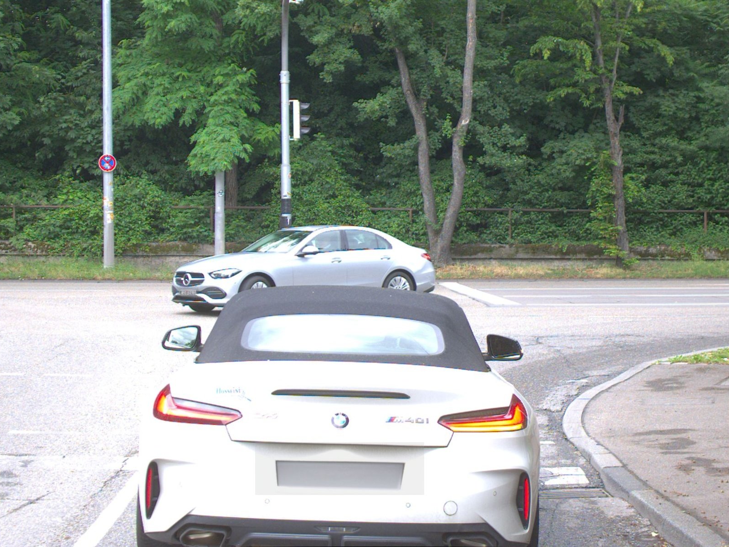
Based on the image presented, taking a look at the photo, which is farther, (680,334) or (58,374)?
(680,334)

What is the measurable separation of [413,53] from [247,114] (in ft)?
14.4

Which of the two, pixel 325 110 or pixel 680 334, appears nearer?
pixel 680 334

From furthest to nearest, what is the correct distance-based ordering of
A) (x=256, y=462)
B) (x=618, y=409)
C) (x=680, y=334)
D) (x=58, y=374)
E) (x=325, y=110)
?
(x=325, y=110)
(x=680, y=334)
(x=58, y=374)
(x=618, y=409)
(x=256, y=462)

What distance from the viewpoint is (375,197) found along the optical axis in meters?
40.1

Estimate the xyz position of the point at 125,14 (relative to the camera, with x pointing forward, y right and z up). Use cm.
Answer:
(4392, -671, 724)

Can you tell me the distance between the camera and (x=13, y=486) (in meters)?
9.58

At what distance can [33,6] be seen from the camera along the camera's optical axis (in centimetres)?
4111

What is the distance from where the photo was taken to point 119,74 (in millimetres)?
41779

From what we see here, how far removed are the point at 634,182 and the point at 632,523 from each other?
30032 millimetres

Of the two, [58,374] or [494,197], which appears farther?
[494,197]

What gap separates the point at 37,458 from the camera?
417 inches

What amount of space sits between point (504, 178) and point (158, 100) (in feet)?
30.3

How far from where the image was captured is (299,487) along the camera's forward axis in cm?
640

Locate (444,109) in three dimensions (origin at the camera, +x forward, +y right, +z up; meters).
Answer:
(39.12, 2.02, 4.09)

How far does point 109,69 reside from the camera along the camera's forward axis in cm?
4257

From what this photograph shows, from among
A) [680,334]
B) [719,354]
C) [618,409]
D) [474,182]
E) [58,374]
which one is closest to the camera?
[618,409]

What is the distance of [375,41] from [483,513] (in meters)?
37.1

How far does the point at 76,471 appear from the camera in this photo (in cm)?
1007

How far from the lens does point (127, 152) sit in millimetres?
37613

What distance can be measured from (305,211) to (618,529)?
3100 cm

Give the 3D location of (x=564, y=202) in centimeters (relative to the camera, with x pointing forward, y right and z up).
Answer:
(3972, 509, 179)

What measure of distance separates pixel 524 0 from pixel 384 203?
6.74 meters
